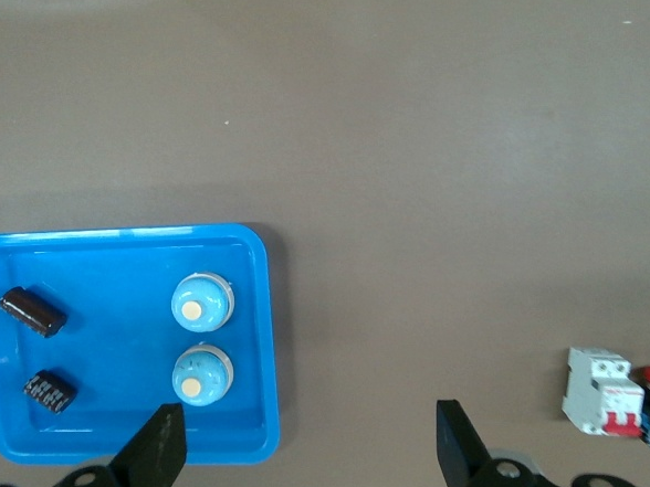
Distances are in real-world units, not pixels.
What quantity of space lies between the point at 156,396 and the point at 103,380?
6.5 cm

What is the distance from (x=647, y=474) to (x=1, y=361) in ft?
2.37

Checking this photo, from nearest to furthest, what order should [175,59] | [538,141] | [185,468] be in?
[538,141] < [175,59] < [185,468]

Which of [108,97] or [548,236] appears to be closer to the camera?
[548,236]

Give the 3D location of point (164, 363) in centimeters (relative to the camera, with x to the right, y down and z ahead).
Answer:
(-18.3, 13.8, 48.8)

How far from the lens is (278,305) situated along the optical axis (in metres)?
0.47

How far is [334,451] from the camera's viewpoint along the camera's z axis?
1.581ft

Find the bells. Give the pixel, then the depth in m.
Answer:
(202,374), 0.445 m

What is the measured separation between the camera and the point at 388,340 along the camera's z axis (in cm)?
46.1

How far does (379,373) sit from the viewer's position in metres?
0.47

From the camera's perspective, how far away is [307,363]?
0.47 meters

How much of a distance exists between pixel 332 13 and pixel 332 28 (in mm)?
14

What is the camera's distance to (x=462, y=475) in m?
0.11

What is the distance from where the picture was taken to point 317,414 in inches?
18.85

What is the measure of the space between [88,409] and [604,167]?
0.63 meters

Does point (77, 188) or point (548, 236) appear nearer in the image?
point (548, 236)

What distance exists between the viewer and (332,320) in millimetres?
465

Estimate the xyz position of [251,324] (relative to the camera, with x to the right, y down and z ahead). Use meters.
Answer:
(-0.081, 0.089, 0.472)

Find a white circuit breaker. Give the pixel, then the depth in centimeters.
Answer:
[601, 392], 38.4 centimeters
